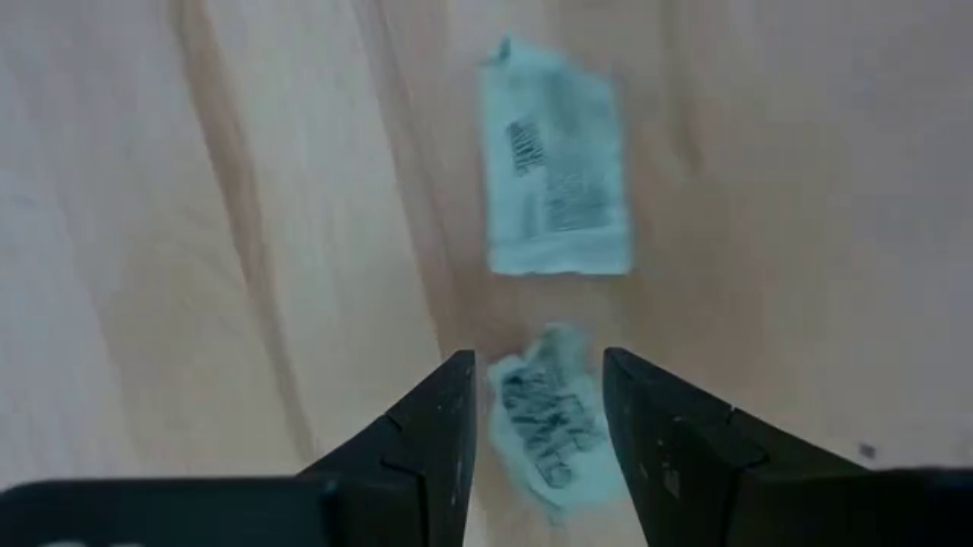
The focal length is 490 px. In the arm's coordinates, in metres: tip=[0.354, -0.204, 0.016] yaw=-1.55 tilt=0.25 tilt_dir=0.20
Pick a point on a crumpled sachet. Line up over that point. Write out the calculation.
Crumpled sachet: at (551, 433)
Going straight down, the gripper lands at: (533, 344)
Error right in the picture ≈ 0.005 m
Error up in the picture ≈ -0.022 m
Picture right, in the arm's axes = (cos(yaw), sin(yaw)) = (cos(-1.55), sin(-1.55)) = (0.021, -1.000)
Picture up, in the arm's axes = (-sin(yaw), cos(yaw)) = (1.000, 0.021)
Move = error right × picture right + error up × picture up = 0.005 × (0.021, -1.000) + (-0.022) × (1.000, 0.021) = (-0.022, -0.005) m
New position = tip + move = (0.354, -0.204) + (-0.022, -0.005) = (0.332, -0.209) m
Length of the move = √((-0.022)² + (-0.005)²) = 0.023 m
Lined up before moving (within 0.02 m)? 0.023 ≥ 0.02, so no
